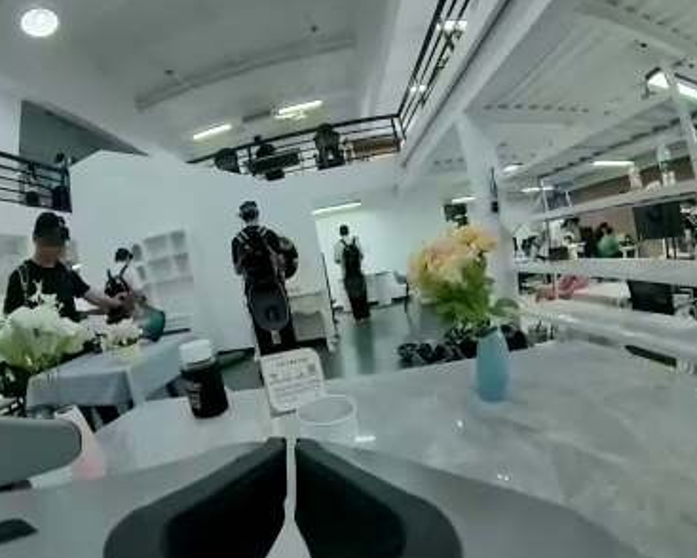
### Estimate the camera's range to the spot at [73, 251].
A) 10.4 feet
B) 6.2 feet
A

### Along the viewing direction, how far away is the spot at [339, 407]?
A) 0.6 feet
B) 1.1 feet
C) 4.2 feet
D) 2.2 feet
B

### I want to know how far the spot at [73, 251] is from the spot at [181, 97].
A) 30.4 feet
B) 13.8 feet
B

